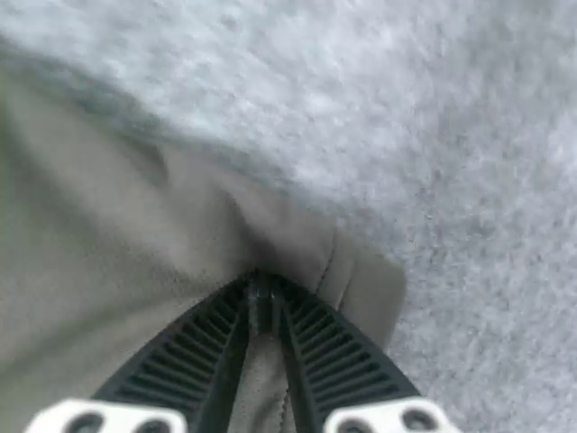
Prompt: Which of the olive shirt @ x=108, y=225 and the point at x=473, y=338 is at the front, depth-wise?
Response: the olive shirt @ x=108, y=225

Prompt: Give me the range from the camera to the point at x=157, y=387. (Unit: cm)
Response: 8.3 cm

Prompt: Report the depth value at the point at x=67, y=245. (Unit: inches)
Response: 4.3 in

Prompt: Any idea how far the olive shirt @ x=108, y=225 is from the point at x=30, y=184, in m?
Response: 0.022 m

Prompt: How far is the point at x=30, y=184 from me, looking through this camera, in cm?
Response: 10.5 cm

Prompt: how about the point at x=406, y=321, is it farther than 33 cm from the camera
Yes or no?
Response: no

